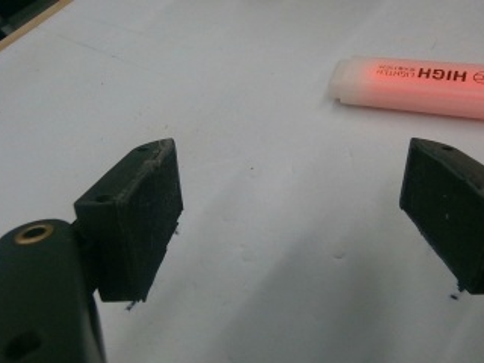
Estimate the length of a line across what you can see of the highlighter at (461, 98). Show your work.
Real size ≈ 2.3 cm
Endpoints: (461, 117), (463, 64)
Size in the image = √((463 - 461)² + (117 - 64)²) = 53 px
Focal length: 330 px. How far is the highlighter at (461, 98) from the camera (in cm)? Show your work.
Distance from the camera = focal length × real size / size in the image = 330 × 2.3 / 53 = 14.3 cm
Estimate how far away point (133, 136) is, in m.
0.191
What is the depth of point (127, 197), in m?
0.074
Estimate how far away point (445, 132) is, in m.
0.140
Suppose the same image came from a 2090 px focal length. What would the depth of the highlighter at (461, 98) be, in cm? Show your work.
Distance from the camera = focal length × real size / size in the image = 2090 × 2.3 / 53 = 90.7 cm
